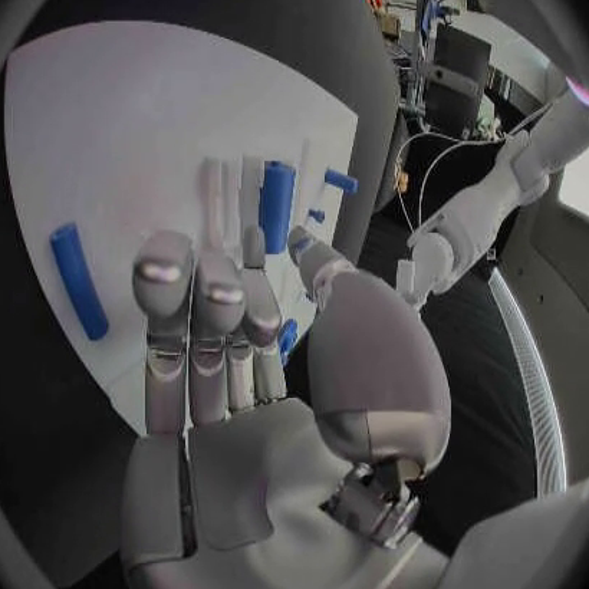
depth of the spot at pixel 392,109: 0.424 meters
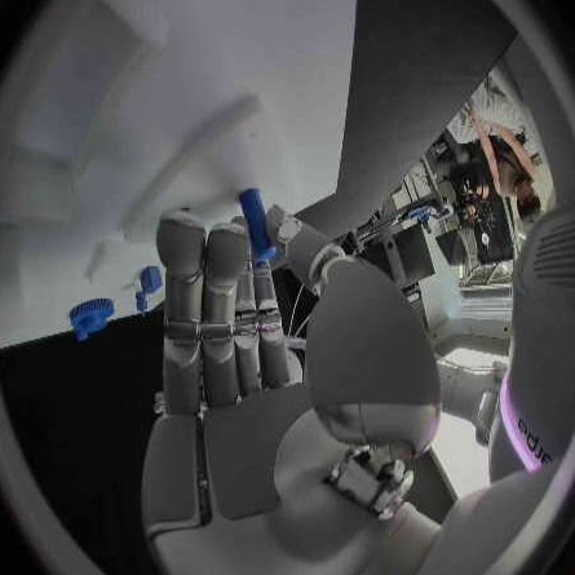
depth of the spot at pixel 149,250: 0.121 meters
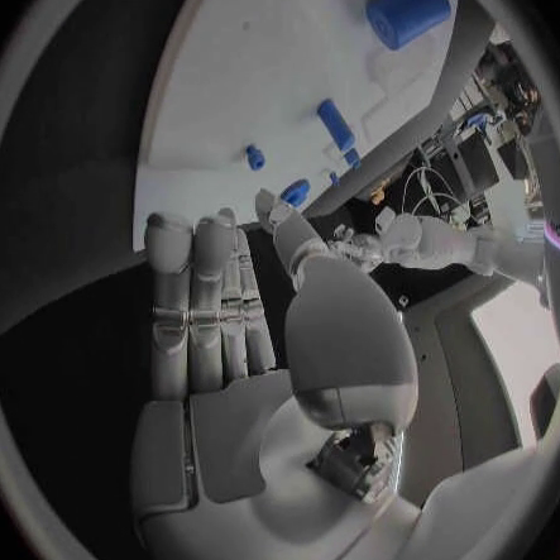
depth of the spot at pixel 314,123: 0.146 meters
